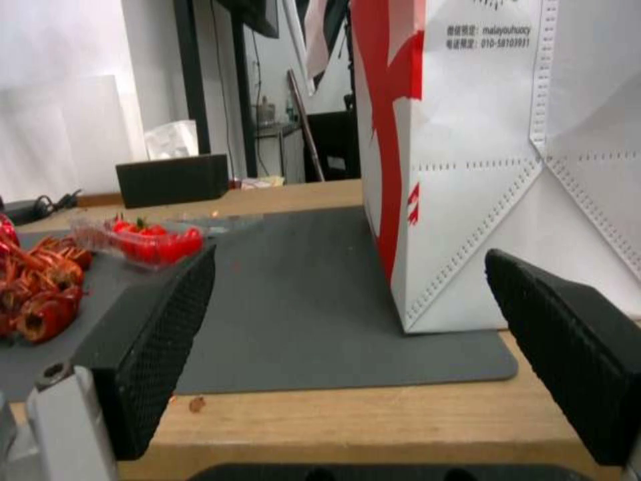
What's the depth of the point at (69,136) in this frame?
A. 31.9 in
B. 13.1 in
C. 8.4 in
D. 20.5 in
A
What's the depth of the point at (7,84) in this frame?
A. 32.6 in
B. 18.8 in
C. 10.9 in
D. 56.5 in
A
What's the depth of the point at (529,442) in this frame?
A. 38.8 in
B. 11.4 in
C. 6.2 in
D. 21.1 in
C
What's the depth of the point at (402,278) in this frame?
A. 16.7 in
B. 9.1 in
B
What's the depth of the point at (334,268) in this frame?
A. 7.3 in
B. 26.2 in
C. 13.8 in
C
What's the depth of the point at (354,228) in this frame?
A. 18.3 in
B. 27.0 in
A
